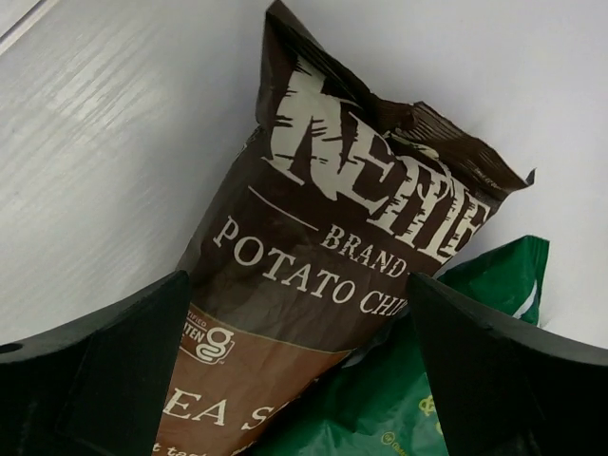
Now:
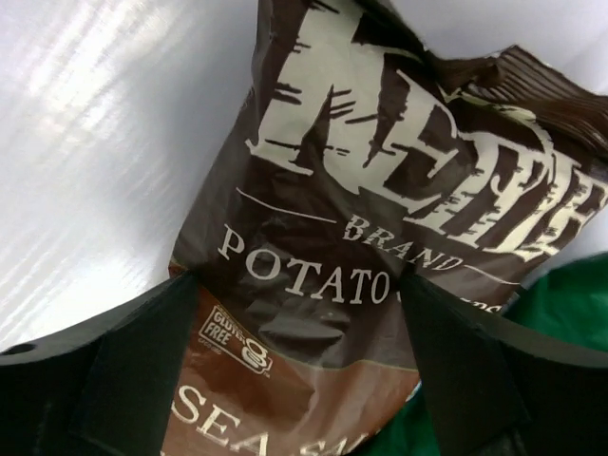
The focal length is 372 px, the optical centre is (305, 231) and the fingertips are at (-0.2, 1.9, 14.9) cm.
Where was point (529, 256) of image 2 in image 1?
[444, 260]
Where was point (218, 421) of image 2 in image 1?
[180, 401]
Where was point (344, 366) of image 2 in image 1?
[302, 345]
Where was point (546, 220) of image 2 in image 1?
[453, 228]
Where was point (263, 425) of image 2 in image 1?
[223, 394]
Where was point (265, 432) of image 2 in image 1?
[224, 400]
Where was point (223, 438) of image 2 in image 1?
[185, 414]
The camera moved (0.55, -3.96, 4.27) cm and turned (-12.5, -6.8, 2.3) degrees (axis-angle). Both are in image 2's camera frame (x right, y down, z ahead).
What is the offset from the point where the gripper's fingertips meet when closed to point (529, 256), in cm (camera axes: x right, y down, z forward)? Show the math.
In image 1: (444, 260)
Lens distortion: small
With the camera's turn undone = (444, 260) rotated by (12.5, 6.8, -2.3) degrees = (498, 171)
Disparity in y = 171 - 256 = -85 px
Pixels from centre = 171 - 231 = -60 px
Depth = (focal length · move down - pixels from centre · move ahead) / disparity = (372 · (-3.96) - (-60) · 4.27) / (-85) = (-1473.12 - (-256.2)) / (-85) = -1216.92 / (-85) = 14.3 cm
Right of the camera ≈ 8.8 cm
Down from the camera ≈ 1.0 cm
Offset = (right, down, depth) - fingertips = (8.8, 1.0, 14.3) - (-0.2, 1.9, 14.9) = (9.0, -0.9, -0.6) cm
Would closing now pinch that exact spot? no
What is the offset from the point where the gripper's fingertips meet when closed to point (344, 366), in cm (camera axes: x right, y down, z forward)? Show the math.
In image 1: (302, 345)
Lens distortion: small
With the camera's turn undone = (302, 345) rotated by (12.5, 6.8, -2.3) degrees = (349, 260)
Disparity in y = 260 - 366 = -106 px
Pixels from centre = 260 - 231 = 29 px
Depth = (focal length · move down - pixels from centre · move ahead) / disparity = (372 · (-3.96) - 29 · 4.27) / (-106) = (-1473.12 - 123.83) / (-106) = -1596.95 / (-106) = 15.1 cm
Right of the camera = (x - centre x) · depth / focal length = (344 - 305) · 15.1 / 372 = 1.6 cm
Down from the camera = (y - centre y) · depth / focal length = (366 - 231) · 15.1 / 372 = 5.5 cm
Offset = (right, down, depth) - fingertips = (1.6, 5.5, 15.1) - (-0.2, 1.9, 14.9) = (1.8, 3.6, 0.2) cm
Would closing now pinch that exact spot? no
